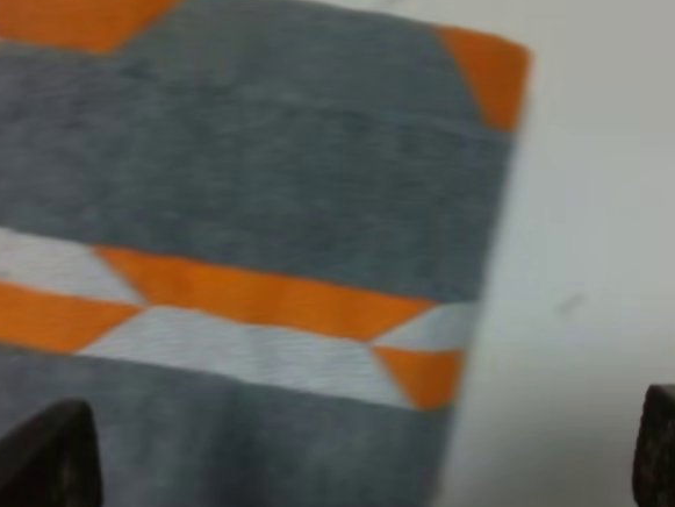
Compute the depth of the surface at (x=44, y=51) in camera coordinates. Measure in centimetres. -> 18.3 cm.
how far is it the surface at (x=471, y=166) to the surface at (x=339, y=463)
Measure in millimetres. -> 96 mm.
